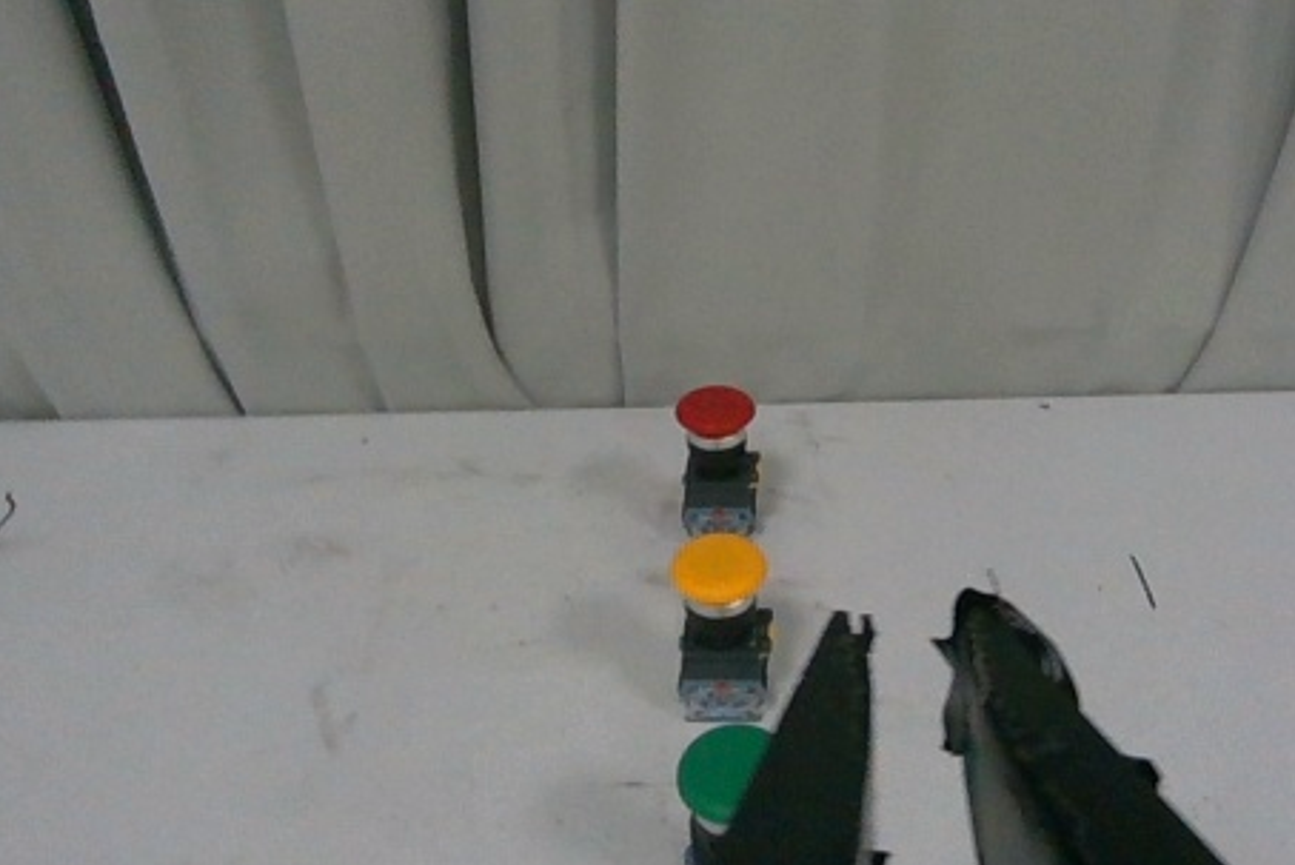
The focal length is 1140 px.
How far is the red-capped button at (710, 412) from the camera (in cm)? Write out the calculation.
Physical size ≈ 3.7 cm
Opposite edges: (677, 412), (754, 412)
Size in pixels = 754 - 677 = 77 px
Distance = focal length * physical size / size in pixels = 1140 * 3.7 / 77 = 54.8 cm
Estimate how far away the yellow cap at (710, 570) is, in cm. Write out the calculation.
Physical size ≈ 3.7 cm
Opposite edges: (671, 570), (765, 570)
Size in pixels = 765 - 671 = 94 px
Distance = focal length * physical size / size in pixels = 1140 * 3.7 / 94 = 44.9 cm
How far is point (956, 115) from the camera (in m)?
0.565
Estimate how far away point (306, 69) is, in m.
0.532
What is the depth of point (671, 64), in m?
0.539
